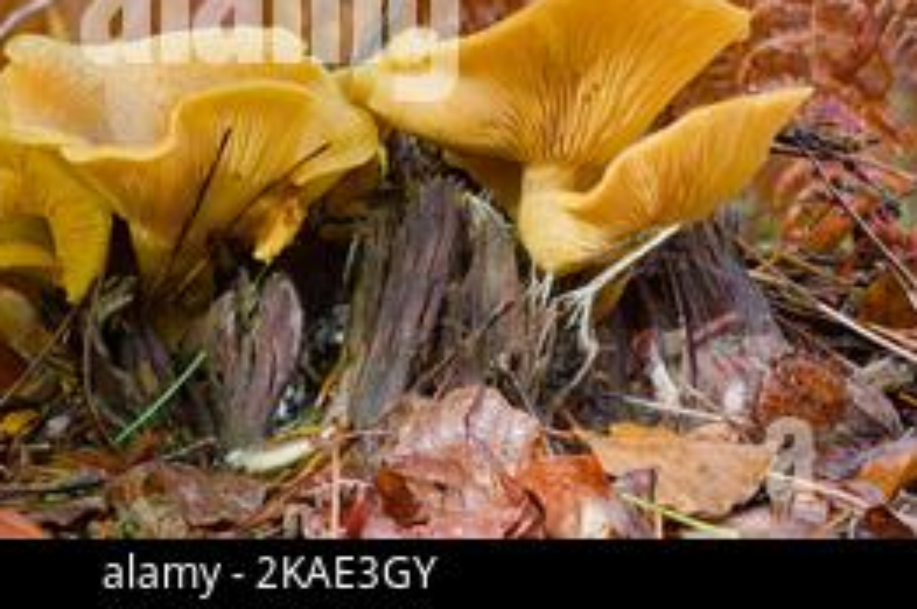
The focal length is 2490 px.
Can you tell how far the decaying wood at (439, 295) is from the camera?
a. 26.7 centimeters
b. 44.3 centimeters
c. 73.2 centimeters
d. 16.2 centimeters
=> b.
